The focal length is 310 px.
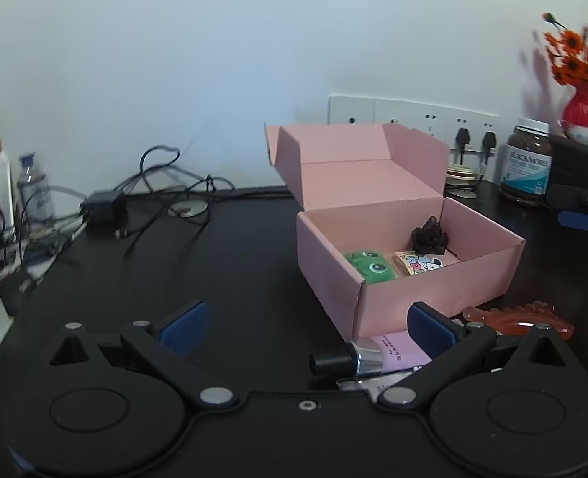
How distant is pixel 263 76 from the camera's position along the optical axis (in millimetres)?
472

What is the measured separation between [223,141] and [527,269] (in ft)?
1.605

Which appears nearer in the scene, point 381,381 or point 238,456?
point 238,456

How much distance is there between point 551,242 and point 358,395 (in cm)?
45.4

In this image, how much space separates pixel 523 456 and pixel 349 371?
0.468 feet

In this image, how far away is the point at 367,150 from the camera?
390 millimetres

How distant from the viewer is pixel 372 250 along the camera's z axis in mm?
283

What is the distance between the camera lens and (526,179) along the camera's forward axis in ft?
1.446

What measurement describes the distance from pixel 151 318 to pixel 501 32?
83.7 centimetres

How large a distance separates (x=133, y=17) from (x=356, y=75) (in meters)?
0.412

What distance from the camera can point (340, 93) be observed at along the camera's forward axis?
50.5 cm

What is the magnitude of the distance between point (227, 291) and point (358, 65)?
17.73 inches

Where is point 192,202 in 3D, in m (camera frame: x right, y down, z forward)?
(-0.152, -0.054, 0.449)

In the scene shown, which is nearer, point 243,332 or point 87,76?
point 243,332

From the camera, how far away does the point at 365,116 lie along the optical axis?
526 millimetres

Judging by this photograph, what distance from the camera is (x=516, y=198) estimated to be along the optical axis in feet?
1.529

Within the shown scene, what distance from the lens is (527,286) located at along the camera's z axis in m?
0.253

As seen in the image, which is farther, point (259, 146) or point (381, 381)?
point (259, 146)

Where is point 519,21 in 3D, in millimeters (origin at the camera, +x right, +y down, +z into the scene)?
(546, -529, 470)

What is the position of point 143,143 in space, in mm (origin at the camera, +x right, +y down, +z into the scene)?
(-261, -163, 479)

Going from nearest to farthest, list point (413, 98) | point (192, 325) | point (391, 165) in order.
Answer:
point (192, 325) → point (391, 165) → point (413, 98)

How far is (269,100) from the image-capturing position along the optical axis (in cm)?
49.1

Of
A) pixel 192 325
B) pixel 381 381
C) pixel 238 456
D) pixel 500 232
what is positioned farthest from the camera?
pixel 500 232
